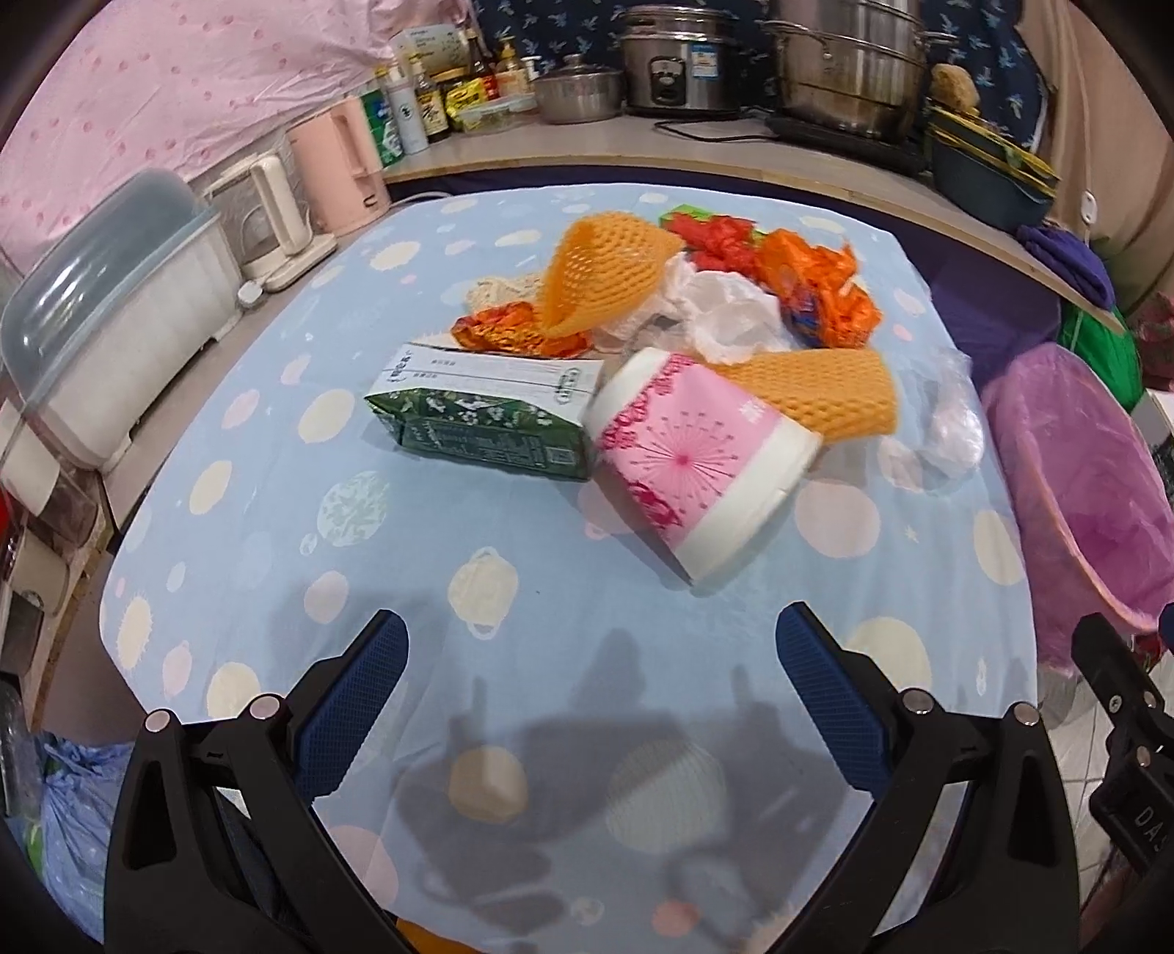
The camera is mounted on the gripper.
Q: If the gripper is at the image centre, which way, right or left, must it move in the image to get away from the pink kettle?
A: Right
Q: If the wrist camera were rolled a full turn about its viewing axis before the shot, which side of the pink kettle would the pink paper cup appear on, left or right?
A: Right
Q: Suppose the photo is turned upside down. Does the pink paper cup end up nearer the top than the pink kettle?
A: Yes
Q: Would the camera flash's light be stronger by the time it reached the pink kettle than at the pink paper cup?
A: No
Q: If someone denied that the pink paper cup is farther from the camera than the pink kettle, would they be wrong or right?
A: Right
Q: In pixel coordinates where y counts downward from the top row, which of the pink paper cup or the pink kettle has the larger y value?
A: The pink paper cup
